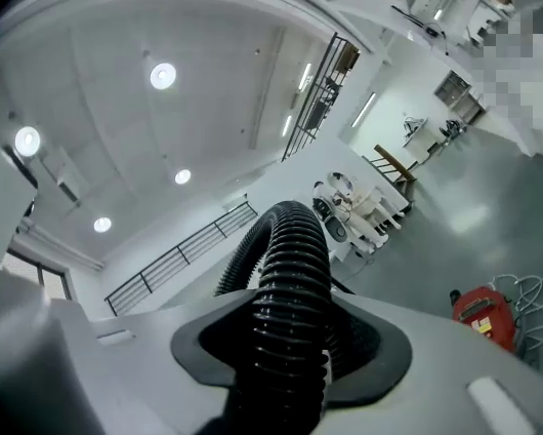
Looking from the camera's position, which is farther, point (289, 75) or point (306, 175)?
point (289, 75)

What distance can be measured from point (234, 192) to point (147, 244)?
13.298 feet

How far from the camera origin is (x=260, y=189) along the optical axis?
5078 mm

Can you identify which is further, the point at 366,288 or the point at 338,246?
the point at 338,246

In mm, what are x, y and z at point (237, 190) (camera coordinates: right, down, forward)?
(-1587, -1237, 7075)

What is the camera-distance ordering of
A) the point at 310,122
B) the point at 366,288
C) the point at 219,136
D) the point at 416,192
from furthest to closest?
the point at 219,136, the point at 310,122, the point at 416,192, the point at 366,288

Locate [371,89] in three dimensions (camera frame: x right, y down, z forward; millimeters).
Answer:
(2899, -3884, 3287)

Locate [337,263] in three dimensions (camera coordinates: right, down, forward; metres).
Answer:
(1.566, 1.109, 3.442)

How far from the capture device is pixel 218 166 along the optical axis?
683.3 centimetres

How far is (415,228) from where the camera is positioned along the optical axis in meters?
1.62

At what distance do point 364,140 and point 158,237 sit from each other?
25.790 feet

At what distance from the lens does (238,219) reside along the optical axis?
6.14 metres

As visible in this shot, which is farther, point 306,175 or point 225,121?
point 225,121

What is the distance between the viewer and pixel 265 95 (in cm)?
556.8

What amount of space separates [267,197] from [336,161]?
2.62 m

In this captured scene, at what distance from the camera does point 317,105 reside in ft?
13.10

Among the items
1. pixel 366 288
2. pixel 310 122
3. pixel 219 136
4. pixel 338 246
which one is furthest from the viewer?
pixel 219 136

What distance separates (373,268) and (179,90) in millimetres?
6310

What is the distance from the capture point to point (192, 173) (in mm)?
5905

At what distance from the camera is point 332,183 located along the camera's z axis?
9.923 feet

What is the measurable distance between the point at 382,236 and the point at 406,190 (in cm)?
169.0

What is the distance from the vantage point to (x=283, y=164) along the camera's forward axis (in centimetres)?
386.7

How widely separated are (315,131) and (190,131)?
14.166 ft
